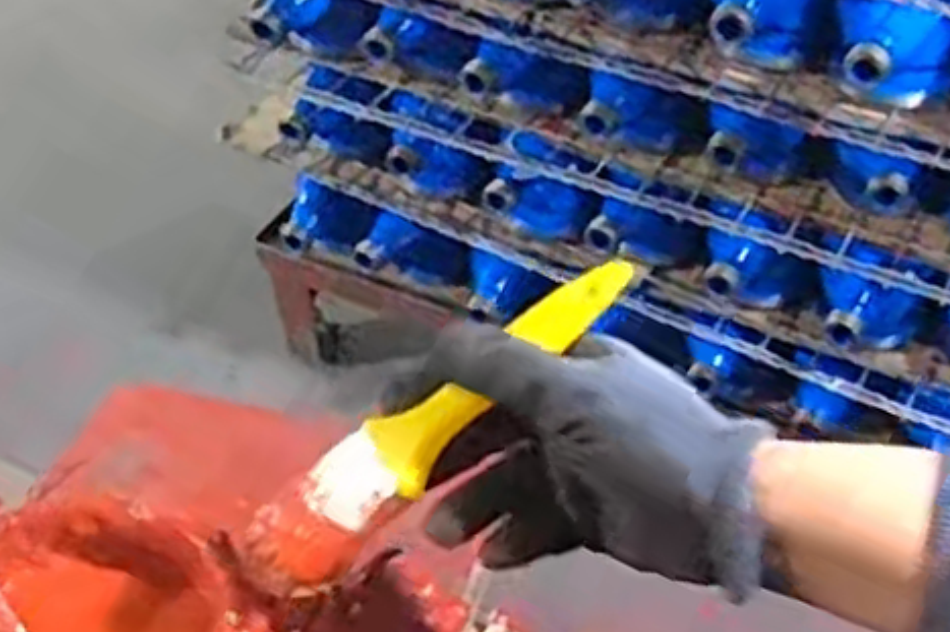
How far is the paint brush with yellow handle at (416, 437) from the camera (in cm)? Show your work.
Edge pixels: (273, 587), (611, 260)
Actual span ≈ 18.0 cm
Span in the image = √((611 - 273)² + (587 - 260)²) = 470 px
Focal length ≈ 1230 px
Depth = focal length × actual span / span in the image = 1230 × 18.0 / 470 = 47.1 cm
